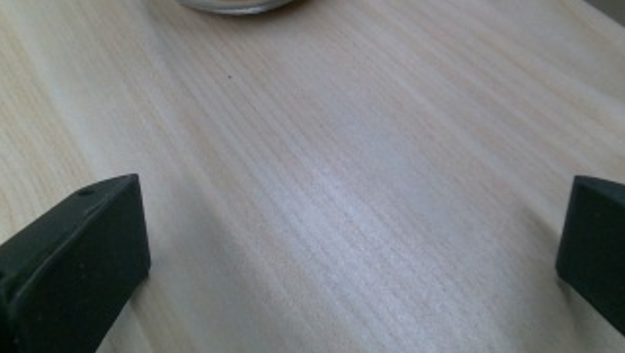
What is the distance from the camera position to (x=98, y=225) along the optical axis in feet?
0.259

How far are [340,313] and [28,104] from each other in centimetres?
13.5

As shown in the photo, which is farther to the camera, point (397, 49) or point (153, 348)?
point (397, 49)

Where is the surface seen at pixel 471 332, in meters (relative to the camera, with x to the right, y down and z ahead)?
(0.046, 0.045, 0.124)

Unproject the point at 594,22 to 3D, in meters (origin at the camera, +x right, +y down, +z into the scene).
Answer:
(0.119, -0.065, 0.175)

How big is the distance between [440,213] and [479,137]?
0.034m

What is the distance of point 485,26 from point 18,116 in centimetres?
18.5

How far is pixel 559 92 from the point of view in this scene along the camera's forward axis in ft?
0.524

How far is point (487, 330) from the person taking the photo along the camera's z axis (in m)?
0.124

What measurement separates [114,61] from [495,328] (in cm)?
16.4

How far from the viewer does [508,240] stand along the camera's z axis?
13.5 centimetres

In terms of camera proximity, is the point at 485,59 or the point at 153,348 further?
the point at 485,59

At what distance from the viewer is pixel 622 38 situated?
17.2cm

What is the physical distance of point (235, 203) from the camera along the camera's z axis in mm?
140

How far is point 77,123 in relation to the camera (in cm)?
15.3

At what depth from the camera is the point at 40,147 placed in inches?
5.84

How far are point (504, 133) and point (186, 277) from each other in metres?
0.119

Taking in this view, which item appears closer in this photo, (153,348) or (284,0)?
(153,348)

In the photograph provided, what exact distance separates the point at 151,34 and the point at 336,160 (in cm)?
9.4

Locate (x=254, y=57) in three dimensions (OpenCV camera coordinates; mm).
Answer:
(-23, -47, 166)

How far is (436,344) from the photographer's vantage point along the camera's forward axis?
0.401ft
